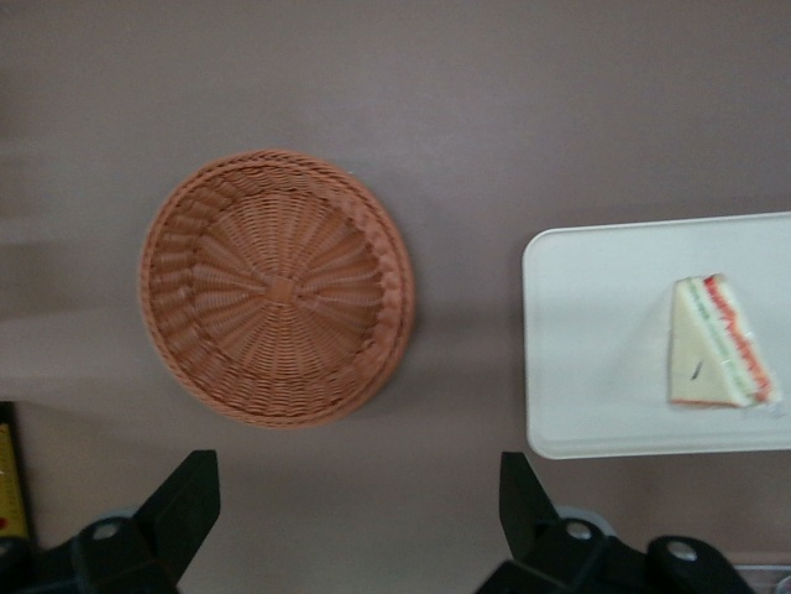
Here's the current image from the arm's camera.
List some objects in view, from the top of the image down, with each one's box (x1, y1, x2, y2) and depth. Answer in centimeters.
- brown wicker basket: [140, 151, 414, 428]; 53.7 cm
- white tray: [523, 213, 791, 458]; 52.9 cm

